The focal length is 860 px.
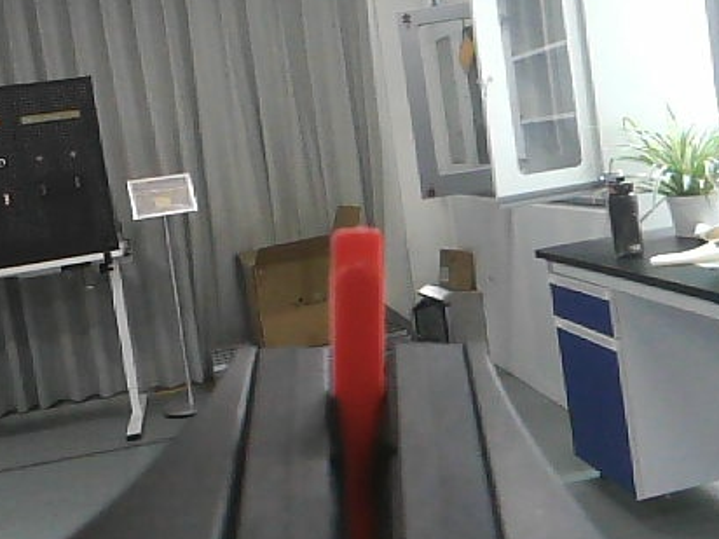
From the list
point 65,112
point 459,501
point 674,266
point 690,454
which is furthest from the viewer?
point 65,112

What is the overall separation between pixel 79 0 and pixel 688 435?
3.474 m

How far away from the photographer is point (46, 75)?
429.7 centimetres

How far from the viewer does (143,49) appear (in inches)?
172.24

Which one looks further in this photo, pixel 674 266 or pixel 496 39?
pixel 496 39

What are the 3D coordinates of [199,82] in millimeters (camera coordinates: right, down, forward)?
(-841, -978, 4457)

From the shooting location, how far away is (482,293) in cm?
428.4

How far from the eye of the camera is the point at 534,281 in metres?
3.593

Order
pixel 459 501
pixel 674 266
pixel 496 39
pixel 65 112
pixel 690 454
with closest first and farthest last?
1. pixel 459 501
2. pixel 674 266
3. pixel 690 454
4. pixel 496 39
5. pixel 65 112

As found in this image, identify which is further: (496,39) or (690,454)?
(496,39)

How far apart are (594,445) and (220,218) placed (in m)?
2.530

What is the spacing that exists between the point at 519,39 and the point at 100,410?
280.4cm

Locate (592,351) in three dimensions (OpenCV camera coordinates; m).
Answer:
(0.682, 0.238, 2.574)

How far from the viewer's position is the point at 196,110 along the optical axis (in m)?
4.479

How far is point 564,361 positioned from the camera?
9.111ft

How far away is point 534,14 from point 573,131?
0.402m

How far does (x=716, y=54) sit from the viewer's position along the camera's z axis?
3.008 metres

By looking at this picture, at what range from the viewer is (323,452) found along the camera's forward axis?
0.088 meters

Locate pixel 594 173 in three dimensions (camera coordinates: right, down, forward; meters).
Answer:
(0.768, -0.314, 2.817)

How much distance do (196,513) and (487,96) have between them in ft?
8.885

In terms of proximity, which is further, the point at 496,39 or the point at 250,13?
the point at 250,13

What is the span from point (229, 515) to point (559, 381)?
360.4 cm

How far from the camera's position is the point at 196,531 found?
76 millimetres
